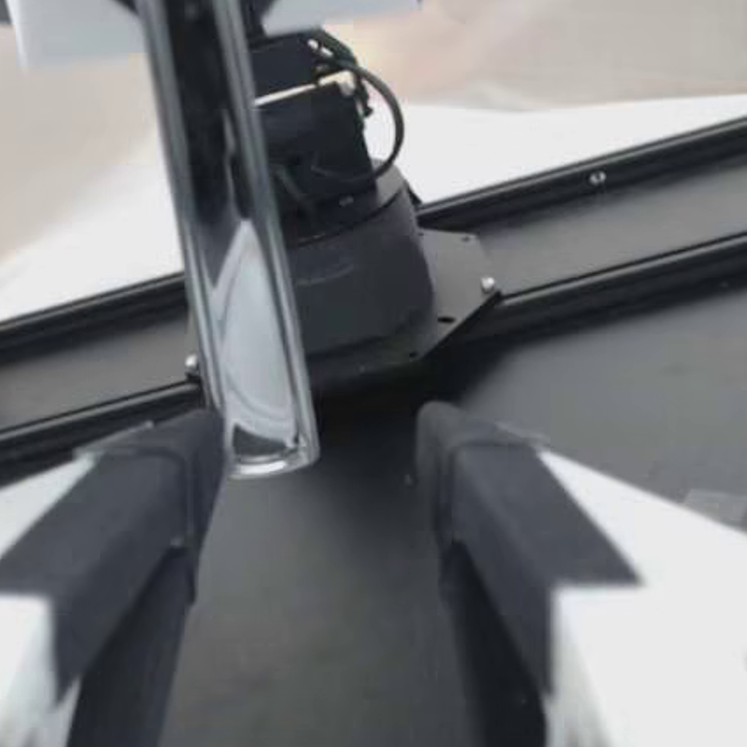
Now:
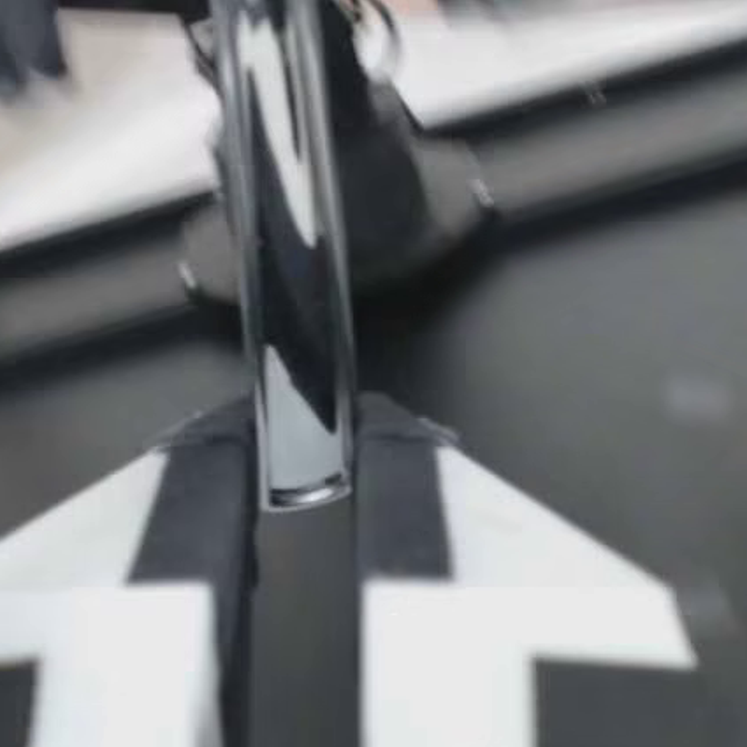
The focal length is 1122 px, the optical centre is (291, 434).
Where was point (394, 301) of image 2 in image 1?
[398, 383]
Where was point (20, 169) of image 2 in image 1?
[23, 248]
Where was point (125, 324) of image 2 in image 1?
[127, 406]
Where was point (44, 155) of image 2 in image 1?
[48, 234]
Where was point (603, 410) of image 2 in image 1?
hidden
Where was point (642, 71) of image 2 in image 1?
[642, 151]
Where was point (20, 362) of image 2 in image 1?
[21, 444]
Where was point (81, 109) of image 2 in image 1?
[85, 189]
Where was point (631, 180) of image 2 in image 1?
[635, 261]
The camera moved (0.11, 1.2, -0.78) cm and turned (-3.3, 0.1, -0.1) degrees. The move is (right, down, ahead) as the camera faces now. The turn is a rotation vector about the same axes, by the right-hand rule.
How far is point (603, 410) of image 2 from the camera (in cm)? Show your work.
Same point in image 1: hidden, so can't triangulate
Estimated depth ≈ 54.1 cm
